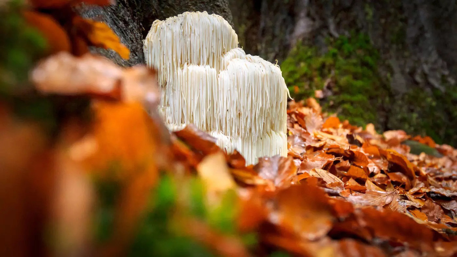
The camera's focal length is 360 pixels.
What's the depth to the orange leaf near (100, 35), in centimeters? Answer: The orange leaf near (100, 35) lies at roughly 30.0 centimeters from the camera.
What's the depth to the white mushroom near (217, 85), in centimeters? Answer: The white mushroom near (217, 85) lies at roughly 51.2 centimeters from the camera.
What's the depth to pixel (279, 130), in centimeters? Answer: Pixel (279, 130) lies at roughly 56.3 centimeters from the camera.
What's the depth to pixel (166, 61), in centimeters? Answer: Pixel (166, 61) lies at roughly 51.9 centimeters from the camera.
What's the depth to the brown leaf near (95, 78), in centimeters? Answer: The brown leaf near (95, 78) lies at roughly 24.1 centimeters from the camera.
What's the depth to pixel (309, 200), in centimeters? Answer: Pixel (309, 200) lies at roughly 31.3 centimeters from the camera.
